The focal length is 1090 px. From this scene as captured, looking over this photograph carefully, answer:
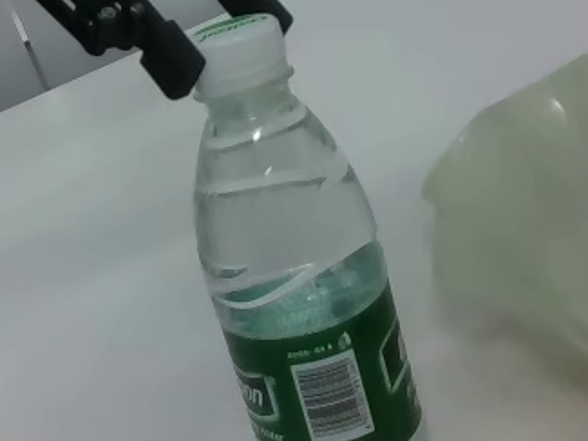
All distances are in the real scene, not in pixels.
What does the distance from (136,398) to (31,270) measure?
0.154 meters

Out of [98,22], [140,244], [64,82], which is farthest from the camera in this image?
[64,82]

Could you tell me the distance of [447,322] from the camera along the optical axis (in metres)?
0.479

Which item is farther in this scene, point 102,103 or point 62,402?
point 102,103

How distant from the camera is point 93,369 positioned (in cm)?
52.1

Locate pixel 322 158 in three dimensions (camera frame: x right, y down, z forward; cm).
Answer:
(0.9, -2.0, 34.3)

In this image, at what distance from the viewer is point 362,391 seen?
0.360 meters

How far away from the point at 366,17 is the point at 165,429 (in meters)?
0.408

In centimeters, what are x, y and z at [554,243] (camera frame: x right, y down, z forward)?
(11.3, 0.9, 49.0)

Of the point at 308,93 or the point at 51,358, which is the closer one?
the point at 51,358

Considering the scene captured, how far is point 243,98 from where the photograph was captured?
1.104 feet

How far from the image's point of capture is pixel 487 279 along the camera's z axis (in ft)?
1.393

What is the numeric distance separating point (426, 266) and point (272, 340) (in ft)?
0.593

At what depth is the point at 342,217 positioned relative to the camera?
34.6 centimetres

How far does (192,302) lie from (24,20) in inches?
15.40

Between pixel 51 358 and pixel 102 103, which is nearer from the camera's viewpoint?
pixel 51 358

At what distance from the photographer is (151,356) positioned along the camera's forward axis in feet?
1.694

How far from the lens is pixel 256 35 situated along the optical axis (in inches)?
13.19

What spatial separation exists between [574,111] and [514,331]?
113 mm

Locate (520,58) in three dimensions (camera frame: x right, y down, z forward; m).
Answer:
(0.136, -0.098, 0.664)

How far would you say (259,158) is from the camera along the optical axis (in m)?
0.337

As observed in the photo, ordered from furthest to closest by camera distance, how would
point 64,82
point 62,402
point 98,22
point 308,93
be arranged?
point 64,82 → point 308,93 → point 62,402 → point 98,22

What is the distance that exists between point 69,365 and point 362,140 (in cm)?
21.6
